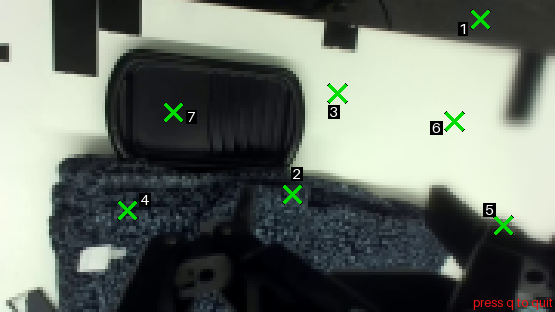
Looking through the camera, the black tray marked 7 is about 43.8 cm away.
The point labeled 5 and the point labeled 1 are 143.4 cm apart.
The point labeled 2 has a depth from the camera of 39.7 cm.
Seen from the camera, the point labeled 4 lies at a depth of 39.0 cm.
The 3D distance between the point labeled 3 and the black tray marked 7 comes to 23.7 cm.
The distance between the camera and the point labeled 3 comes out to 47.4 cm.
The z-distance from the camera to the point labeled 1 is 123.5 cm.
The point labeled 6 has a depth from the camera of 52.0 cm.
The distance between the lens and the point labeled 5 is 11.5 cm.
